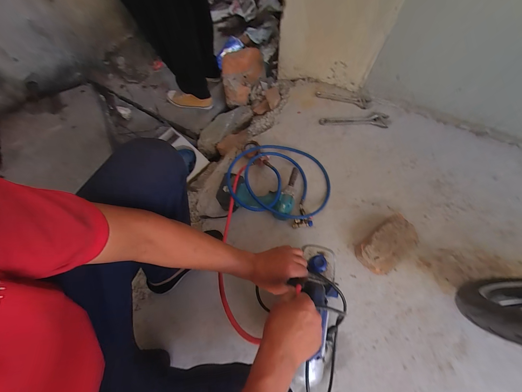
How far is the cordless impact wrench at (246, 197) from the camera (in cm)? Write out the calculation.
Opposite edges: (216, 193), (293, 193)
Physical span across the line of sight ≈ 27.6 cm
Apparent span = 293 − 216 = 77 px
Focal length ≈ 220 px
Depth = focal length × physical span / apparent span = 220 × 27.6 / 77 = 78.9 cm
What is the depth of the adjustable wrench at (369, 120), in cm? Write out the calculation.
Opposite edges: (319, 119), (388, 122)
Physical span across the line of sight ≈ 29.3 cm
Apparent span = √((388 − 319)² + (122 − 119)²) = 69 px
Depth = focal length × physical span / apparent span = 220 × 29.3 / 69 = 93.4 cm
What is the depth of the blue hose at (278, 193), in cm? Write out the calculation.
Opposite edges: (226, 182), (330, 183)
Physical span across the line of sight ≈ 38.2 cm
Apparent span = √((330 − 226)² + (183 − 182)²) = 104 px
Depth = focal length × physical span / apparent span = 220 × 38.2 / 104 = 80.8 cm
